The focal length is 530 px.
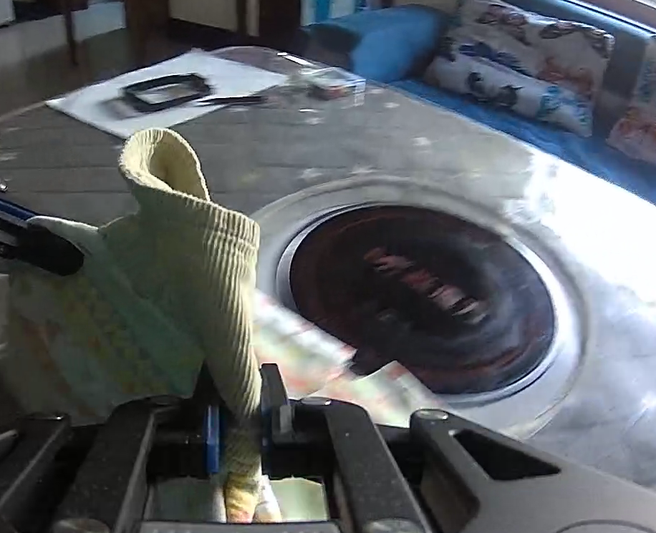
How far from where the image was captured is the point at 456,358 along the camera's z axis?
0.376 metres

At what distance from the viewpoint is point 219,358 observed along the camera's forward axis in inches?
4.42

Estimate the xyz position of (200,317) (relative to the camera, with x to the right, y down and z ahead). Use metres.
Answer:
(-0.028, 0.011, 0.114)

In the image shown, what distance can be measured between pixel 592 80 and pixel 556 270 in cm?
148.5

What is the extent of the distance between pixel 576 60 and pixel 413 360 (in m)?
1.659

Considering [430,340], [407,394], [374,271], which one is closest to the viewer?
[407,394]

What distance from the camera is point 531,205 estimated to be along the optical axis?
0.548m

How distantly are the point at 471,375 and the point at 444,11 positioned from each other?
6.059 ft

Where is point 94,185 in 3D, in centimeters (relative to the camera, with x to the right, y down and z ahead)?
(-23.6, -8.3, 50.1)

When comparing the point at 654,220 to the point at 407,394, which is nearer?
the point at 407,394

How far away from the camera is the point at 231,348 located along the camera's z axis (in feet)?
0.367

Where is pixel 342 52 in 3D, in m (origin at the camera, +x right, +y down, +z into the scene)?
(0.059, -0.635, 1.505)

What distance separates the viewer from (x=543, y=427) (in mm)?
328

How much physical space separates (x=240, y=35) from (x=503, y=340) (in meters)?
2.830

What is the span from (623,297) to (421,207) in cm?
22.0

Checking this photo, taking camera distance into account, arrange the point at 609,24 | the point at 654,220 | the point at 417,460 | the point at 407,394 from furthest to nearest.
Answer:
the point at 609,24 → the point at 654,220 → the point at 407,394 → the point at 417,460

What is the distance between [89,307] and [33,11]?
487.7cm

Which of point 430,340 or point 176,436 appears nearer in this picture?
point 176,436

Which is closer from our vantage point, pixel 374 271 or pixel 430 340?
pixel 430 340

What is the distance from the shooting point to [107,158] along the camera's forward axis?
549 millimetres

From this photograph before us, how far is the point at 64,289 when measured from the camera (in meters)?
0.213

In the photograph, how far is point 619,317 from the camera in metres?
0.420

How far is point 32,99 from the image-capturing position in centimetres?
238.0
